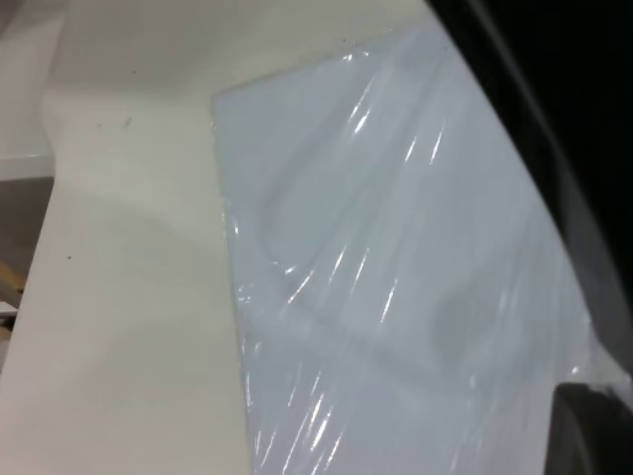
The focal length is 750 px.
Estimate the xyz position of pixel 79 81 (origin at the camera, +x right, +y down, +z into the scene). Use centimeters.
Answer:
(-13.3, -8.8, 42.4)

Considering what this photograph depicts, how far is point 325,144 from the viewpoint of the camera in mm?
349

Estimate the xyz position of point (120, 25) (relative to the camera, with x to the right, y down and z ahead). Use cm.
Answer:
(-11.3, -12.3, 43.5)

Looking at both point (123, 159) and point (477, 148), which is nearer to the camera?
point (477, 148)

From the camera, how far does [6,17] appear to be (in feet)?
3.36

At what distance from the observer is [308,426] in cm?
28.9

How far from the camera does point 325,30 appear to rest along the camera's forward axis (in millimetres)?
382

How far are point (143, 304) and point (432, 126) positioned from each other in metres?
0.15

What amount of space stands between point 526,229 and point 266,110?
5.66 inches

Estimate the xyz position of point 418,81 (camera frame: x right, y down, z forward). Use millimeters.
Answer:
(47, -73, 350)

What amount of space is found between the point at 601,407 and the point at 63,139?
0.35 m

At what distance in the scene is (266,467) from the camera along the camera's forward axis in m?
0.29

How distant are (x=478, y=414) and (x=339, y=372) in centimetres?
5.6

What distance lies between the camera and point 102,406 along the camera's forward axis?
0.32m

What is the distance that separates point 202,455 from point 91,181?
16.1 cm

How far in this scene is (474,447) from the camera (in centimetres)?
26.5

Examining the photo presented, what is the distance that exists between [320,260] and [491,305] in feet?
0.25

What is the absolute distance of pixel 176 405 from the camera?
1.023ft

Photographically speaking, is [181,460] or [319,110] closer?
[181,460]

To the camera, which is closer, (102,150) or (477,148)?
(477,148)

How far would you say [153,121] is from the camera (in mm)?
392
